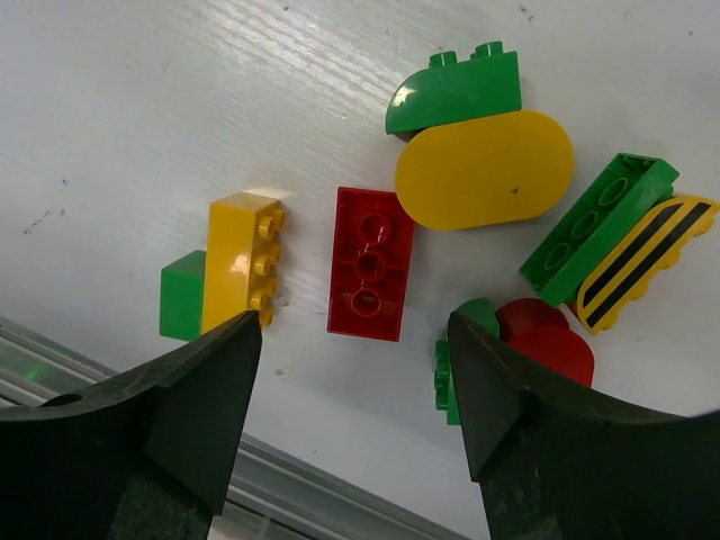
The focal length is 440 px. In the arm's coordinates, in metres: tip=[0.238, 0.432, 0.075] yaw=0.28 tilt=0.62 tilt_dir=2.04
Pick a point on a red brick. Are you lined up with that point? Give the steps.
Red brick: pixel (369, 262)
Going straight down, the gripper lands at: (368, 290)
Error right in the picture ≈ 0.000 m
Error up in the picture ≈ 0.011 m
Picture right, in the arm's axes = (cos(yaw), sin(yaw)) = (cos(0.28), sin(0.28)) = (0.961, 0.276)
Picture up, in the arm's axes = (-sin(yaw), cos(yaw)) = (-0.276, 0.961)
Move = error right × picture right + error up × picture up = 0.000 × (0.961, 0.276) + 0.011 × (-0.276, 0.961) = (-0.003, 0.011) m
Target = tip + move = (0.238, 0.432) + (-0.003, 0.011) = (0.235, 0.443) m
Length of the move = √((-0.003)² + 0.011²) = 0.011 m
Lined up (within 0.02 m)? 0.011 < 0.02, so yes
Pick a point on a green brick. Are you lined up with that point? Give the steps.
Green brick: pixel (596, 225)
Going straight down, the gripper lands at: (368, 290)
Error right in the picture ≈ 0.085 m
Error up in the picture ≈ 0.030 m
Picture right, in the arm's axes = (cos(yaw), sin(yaw)) = (cos(0.28), sin(0.28)) = (0.961, 0.276)
Picture up, in the arm's axes = (-sin(yaw), cos(yaw)) = (-0.276, 0.961)
Move = error right × picture right + error up × picture up = 0.085 × (0.961, 0.276) + 0.030 × (-0.276, 0.961) = (0.073, 0.052) m
Target = tip + move = (0.238, 0.432) + (0.073, 0.052) = (0.311, 0.484) m
Length of the move = √(0.073² + 0.052²) = 0.090 m
Lined up (within 0.02 m)? 0.090 ≥ 0.02, so no
